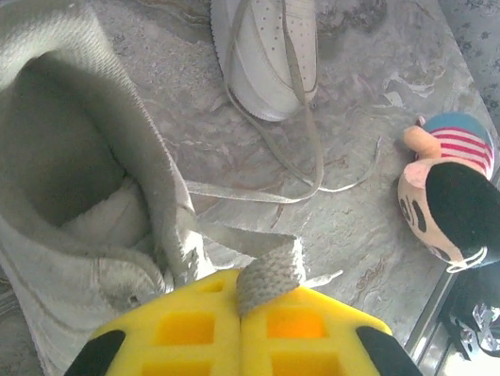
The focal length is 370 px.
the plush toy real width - 85mm
